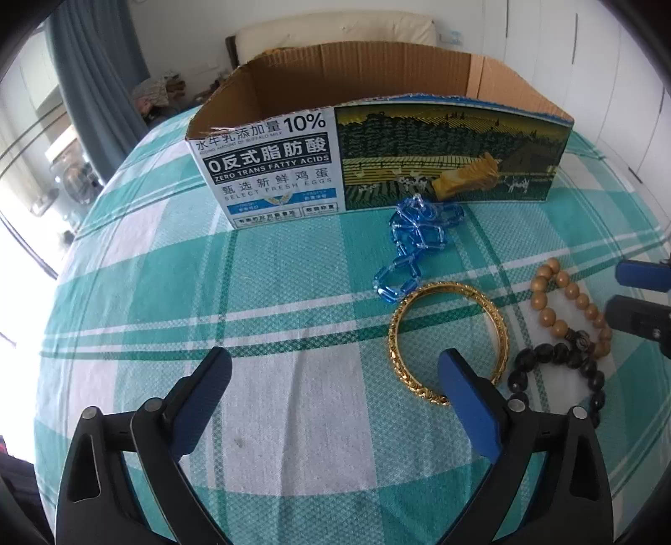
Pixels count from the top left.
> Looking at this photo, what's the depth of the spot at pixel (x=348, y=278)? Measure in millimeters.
150 millimeters
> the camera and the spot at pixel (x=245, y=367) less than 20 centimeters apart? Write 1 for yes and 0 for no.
1
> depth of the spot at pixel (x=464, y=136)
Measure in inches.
4.9 inches
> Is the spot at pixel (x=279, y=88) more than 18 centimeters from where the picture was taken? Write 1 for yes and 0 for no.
1
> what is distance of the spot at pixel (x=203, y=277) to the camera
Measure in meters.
0.162 meters
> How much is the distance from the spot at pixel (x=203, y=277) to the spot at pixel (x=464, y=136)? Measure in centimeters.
19.2 centimeters
